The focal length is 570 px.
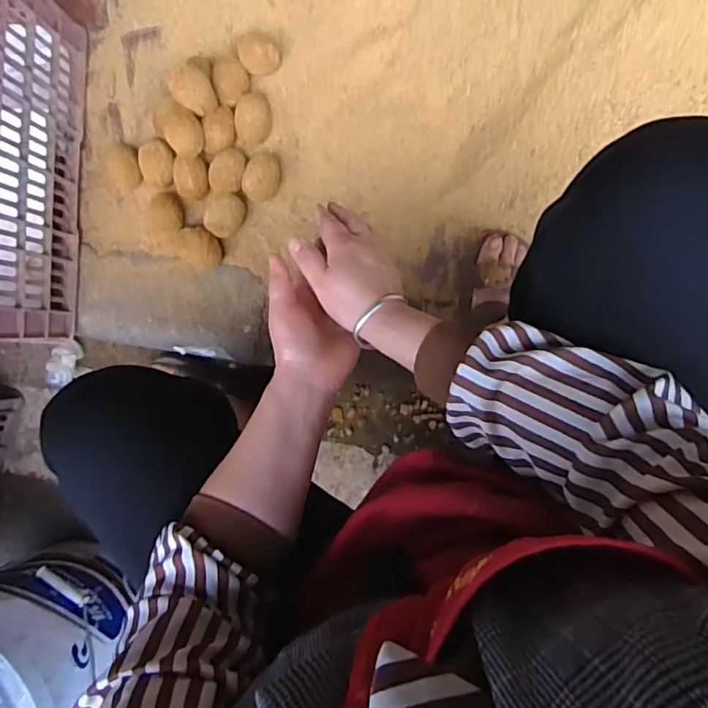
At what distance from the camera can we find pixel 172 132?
735 mm

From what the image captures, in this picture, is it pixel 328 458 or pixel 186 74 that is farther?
pixel 328 458

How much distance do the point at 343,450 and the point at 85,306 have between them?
17.44 inches

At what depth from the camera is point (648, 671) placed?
0.591 ft

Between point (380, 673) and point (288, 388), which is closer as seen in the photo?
point (380, 673)

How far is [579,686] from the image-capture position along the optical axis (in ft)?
0.620

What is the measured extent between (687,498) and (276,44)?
74.0cm

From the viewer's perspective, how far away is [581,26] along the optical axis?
2.147 ft

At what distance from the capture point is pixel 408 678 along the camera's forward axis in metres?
0.213

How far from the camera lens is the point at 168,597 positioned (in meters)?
0.393

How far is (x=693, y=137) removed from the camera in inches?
15.26

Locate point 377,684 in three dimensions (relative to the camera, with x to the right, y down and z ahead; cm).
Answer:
(0.8, 12.1, 21.0)

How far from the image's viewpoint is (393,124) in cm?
78.2

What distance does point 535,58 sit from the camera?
692 mm

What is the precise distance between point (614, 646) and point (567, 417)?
191mm

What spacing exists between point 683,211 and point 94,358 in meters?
0.858

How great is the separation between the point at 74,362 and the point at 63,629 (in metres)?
0.404

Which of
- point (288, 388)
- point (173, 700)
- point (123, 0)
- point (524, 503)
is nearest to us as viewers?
point (173, 700)

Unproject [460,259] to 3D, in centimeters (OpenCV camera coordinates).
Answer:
(14.7, -13.1, 79.1)

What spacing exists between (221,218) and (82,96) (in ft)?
0.903

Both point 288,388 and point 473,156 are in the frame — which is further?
point 473,156

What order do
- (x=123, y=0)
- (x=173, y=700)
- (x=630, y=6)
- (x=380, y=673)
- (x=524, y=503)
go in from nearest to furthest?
(x=380, y=673)
(x=173, y=700)
(x=524, y=503)
(x=630, y=6)
(x=123, y=0)

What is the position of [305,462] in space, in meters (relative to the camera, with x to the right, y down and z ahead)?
(-0.040, 0.088, 0.465)
